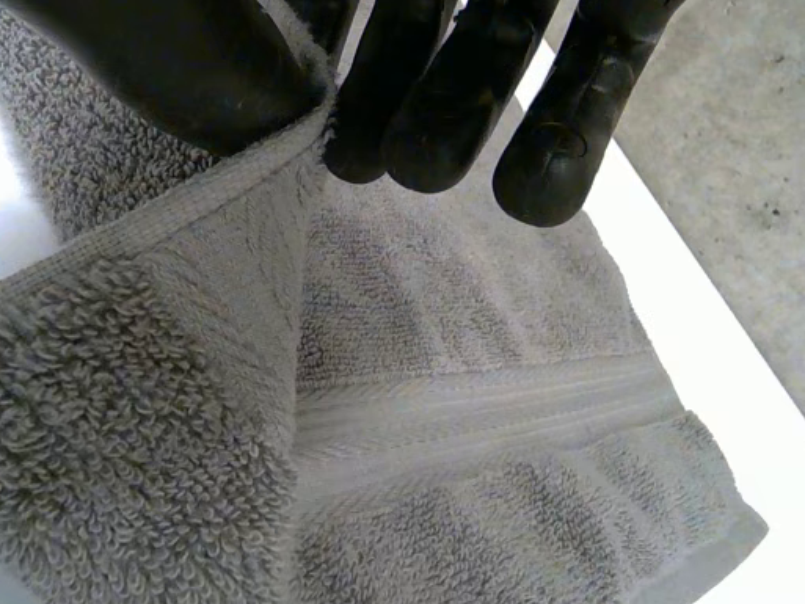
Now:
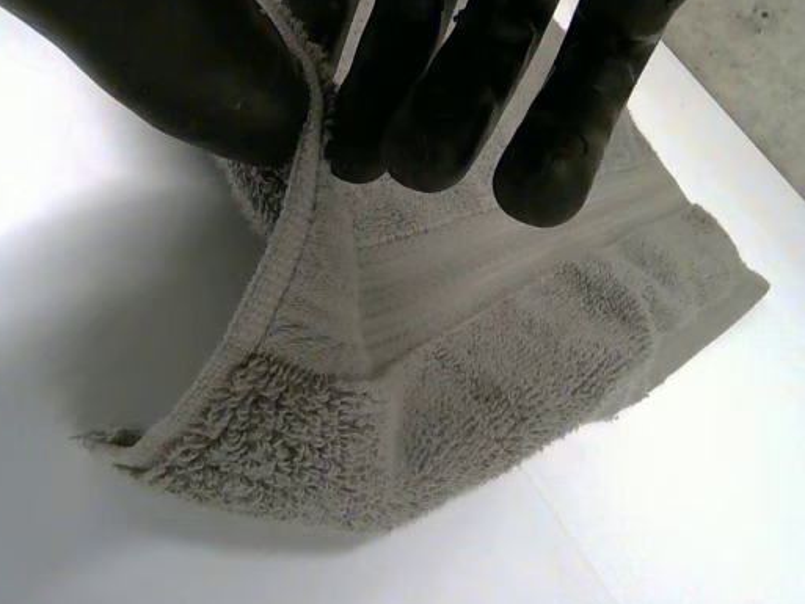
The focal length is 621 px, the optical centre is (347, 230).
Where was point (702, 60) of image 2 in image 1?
[706, 245]
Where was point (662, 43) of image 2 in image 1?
[668, 219]
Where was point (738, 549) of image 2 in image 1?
out of view
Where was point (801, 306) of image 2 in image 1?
[796, 545]
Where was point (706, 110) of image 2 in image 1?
[707, 298]
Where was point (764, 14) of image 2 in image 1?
[776, 212]
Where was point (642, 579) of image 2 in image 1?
out of view
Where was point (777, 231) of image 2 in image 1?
[773, 448]
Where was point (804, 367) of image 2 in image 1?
out of view
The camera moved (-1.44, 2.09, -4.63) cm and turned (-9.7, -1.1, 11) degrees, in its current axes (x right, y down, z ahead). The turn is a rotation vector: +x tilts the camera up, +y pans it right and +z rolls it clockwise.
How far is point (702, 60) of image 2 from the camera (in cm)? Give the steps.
Same point in image 1: (706, 245)
Lens distortion: small
Corrected for the turn = (706, 245) rotated by (9.7, 1.1, -11) degrees = (715, 67)
Shift in x = 715 - 702 = 13 px
Pixels from centre = 715 - 347 = 368 px
Depth = (focal length × move right - pixels from centre × move ahead) / shift = (621 × (-1.44) - 368 × (-4.63)) / 13 = (-894.24 - (-1703.84)) / 13 = 809.6 / 13 = 62.3 cm
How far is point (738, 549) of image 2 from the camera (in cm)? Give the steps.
Same point in image 1: out of view, so can't triangulate
Estimated depth ≈ 36.4 cm
